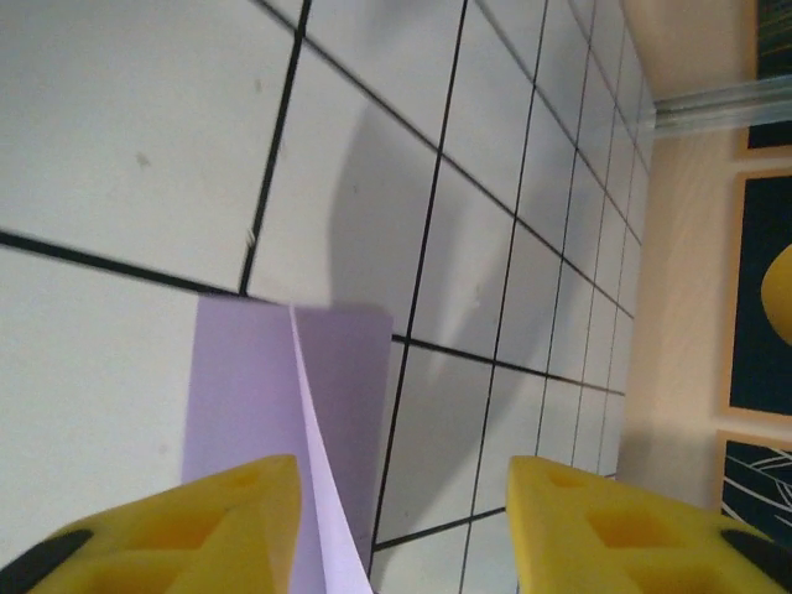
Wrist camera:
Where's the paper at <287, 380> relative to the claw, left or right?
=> left
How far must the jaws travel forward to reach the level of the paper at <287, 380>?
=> around 8.3 centimetres
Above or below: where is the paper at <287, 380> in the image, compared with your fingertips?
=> above
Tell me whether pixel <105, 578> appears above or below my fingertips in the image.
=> below
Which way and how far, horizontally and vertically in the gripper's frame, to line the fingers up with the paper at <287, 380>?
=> 4.2 centimetres to the left, 3.7 centimetres down
